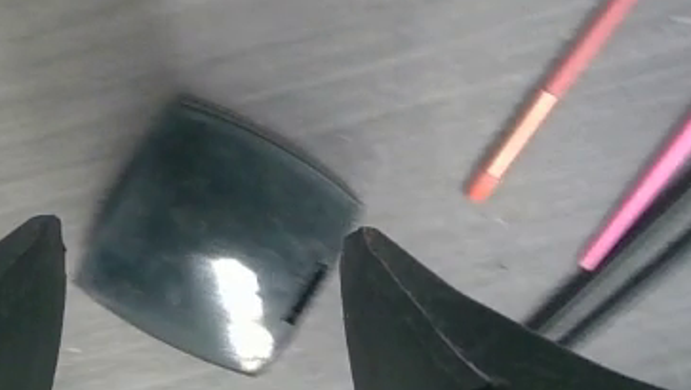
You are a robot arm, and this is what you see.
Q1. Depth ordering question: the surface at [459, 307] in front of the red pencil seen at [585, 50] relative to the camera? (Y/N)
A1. Y

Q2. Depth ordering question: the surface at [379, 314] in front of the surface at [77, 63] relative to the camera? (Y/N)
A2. Y

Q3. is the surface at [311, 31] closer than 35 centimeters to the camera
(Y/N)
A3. Y

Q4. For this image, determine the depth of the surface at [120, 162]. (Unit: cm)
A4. ~24.0 centimeters

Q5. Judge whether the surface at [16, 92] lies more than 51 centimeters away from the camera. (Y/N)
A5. N

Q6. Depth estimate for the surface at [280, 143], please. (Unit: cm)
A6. ~24.6 centimeters

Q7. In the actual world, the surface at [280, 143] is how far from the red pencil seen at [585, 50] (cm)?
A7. ~9.3 centimeters

